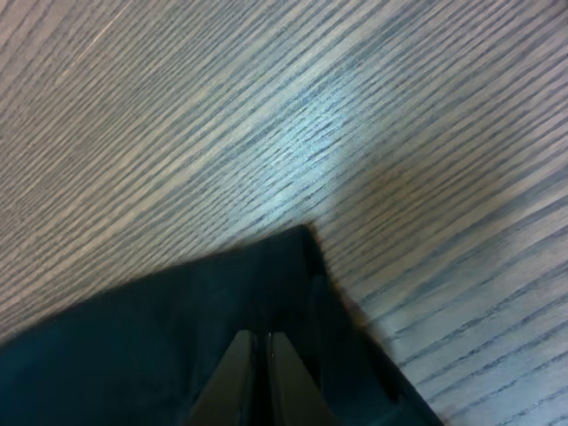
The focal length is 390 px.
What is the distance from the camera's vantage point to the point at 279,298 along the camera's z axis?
167mm

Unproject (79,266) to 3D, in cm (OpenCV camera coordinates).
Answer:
(-11.0, 2.9, 19.9)

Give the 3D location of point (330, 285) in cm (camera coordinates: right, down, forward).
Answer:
(2.0, 3.2, 17.2)

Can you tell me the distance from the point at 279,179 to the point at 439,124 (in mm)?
68

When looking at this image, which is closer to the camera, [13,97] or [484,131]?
[484,131]

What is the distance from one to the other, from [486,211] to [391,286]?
1.91 inches

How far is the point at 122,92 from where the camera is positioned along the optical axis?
0.18 m

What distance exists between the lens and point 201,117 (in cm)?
17.5

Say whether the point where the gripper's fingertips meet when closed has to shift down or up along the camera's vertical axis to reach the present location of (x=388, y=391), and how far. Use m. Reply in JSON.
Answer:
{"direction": "down", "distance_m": 0.044}

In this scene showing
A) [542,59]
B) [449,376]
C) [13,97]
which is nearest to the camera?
[542,59]

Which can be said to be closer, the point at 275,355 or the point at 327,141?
the point at 275,355

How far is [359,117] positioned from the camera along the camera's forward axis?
0.16 meters

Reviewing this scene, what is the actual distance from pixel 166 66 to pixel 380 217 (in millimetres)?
119

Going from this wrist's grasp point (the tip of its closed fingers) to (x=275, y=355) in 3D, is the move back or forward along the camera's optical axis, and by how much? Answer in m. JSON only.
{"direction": "back", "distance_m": 0.018}

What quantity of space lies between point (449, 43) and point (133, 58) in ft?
0.46

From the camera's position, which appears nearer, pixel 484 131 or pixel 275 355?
pixel 275 355

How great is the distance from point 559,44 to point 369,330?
132 millimetres

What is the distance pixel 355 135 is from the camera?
0.532 feet

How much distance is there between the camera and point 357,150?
162 mm

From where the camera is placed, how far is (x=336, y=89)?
0.16 metres

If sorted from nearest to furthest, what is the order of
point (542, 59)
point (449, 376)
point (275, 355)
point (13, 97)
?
point (275, 355) → point (542, 59) → point (449, 376) → point (13, 97)

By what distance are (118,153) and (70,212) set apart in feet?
0.14

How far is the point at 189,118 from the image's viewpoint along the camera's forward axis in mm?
177

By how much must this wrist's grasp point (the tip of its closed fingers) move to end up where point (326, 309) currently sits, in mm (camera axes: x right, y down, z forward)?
(24, 7, 73)

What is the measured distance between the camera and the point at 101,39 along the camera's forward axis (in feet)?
0.59

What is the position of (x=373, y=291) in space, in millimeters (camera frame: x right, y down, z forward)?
(38, 34, 169)

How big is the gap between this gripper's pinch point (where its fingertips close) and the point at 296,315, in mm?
72
